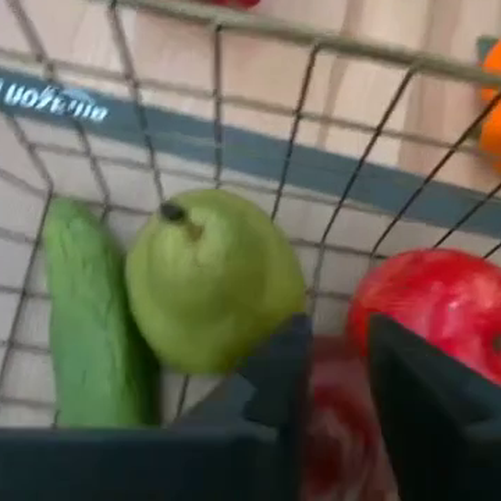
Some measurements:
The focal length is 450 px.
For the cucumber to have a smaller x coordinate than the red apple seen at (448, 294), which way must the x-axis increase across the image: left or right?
right
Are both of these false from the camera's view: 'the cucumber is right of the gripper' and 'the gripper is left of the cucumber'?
yes
